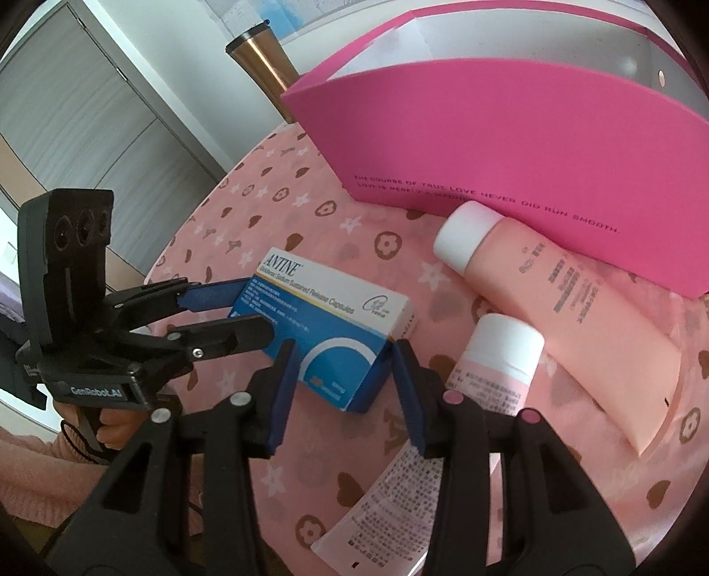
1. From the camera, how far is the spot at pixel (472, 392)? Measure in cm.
roughly 8.4 cm
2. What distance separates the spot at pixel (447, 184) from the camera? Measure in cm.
roughly 14.2 cm
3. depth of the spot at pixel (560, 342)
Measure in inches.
roughly 3.3 in
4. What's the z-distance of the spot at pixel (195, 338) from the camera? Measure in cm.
roughly 11.0 cm
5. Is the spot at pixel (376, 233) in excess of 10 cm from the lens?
yes
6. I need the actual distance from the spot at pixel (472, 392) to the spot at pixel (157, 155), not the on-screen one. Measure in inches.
roughly 56.7 in
